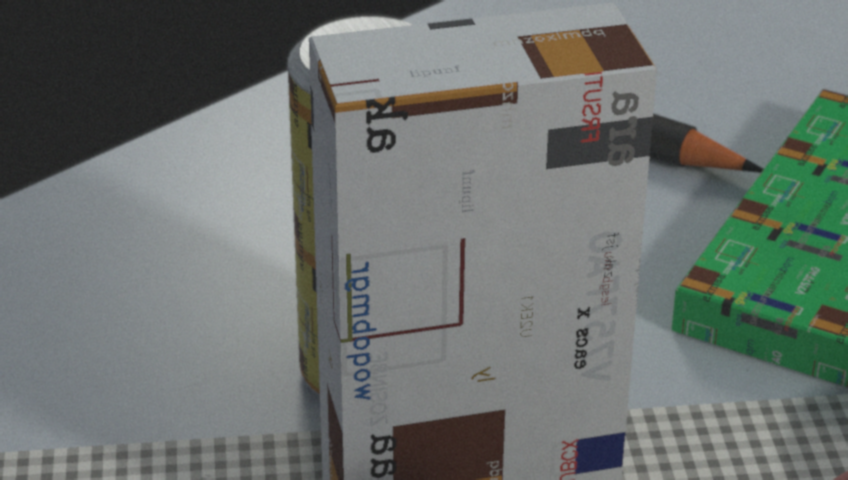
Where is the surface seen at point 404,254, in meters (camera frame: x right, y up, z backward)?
(-0.006, -0.004, -0.566)

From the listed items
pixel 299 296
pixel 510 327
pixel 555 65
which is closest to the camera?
pixel 555 65

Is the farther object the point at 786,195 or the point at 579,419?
the point at 786,195

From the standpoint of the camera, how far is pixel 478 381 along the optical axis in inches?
23.66

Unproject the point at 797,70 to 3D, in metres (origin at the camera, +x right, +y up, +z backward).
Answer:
(0.169, 0.077, -0.893)

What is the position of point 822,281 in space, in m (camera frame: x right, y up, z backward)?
(0.147, -0.015, -0.728)

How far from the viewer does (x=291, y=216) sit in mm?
797

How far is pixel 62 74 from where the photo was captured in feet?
6.88

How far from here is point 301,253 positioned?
671 mm

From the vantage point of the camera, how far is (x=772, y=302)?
71.7cm

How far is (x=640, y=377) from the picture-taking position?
71.5 centimetres

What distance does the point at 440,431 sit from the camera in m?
0.61

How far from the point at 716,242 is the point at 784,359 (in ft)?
0.18

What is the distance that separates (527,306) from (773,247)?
187 mm

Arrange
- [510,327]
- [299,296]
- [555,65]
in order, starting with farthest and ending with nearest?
[299,296], [510,327], [555,65]

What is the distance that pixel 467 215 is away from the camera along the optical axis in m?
0.56

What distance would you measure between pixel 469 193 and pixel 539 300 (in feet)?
0.16

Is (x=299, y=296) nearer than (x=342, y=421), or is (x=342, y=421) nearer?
(x=342, y=421)

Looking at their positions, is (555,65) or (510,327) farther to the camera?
(510,327)

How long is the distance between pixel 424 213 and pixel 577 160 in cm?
4.6

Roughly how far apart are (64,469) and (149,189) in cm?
17.2

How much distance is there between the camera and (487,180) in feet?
1.83

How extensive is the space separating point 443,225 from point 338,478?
0.343 feet
